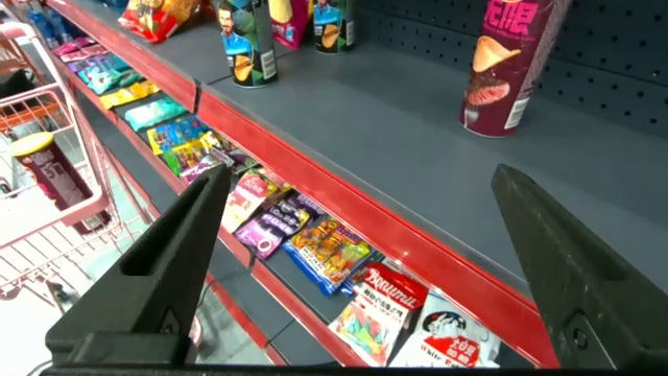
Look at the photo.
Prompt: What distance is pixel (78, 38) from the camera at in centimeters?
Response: ~165.4 cm

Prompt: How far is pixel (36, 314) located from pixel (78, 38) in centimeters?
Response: ~126.4 cm

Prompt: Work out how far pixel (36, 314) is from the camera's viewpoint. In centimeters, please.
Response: ~119.7 cm

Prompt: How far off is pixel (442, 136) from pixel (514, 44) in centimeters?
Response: ~11.2 cm

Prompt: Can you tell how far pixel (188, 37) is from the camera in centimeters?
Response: ~63.8 cm

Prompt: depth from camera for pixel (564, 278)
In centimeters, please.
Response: ~8.6 cm

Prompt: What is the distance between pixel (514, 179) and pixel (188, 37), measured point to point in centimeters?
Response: ~67.8 cm

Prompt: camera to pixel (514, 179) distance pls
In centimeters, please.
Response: ~11.5 cm

